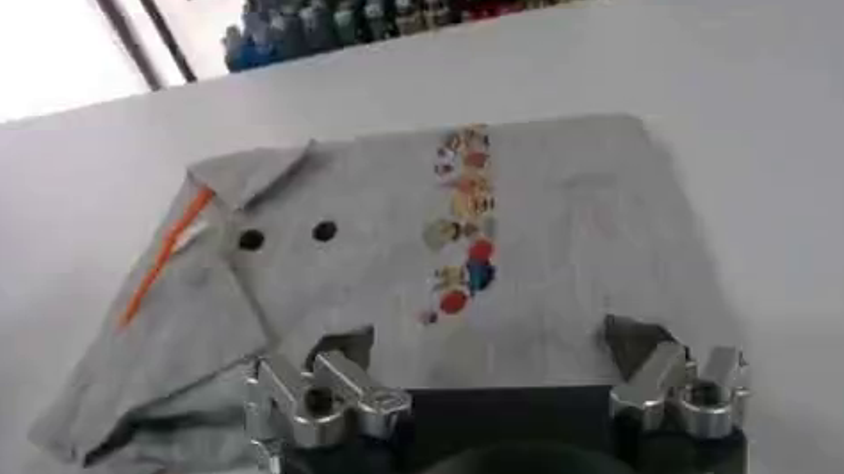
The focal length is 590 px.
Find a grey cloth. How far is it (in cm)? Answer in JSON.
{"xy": [501, 218], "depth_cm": 33.2}
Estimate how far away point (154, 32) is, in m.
2.096
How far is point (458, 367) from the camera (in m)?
0.259
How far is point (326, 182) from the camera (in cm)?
38.4
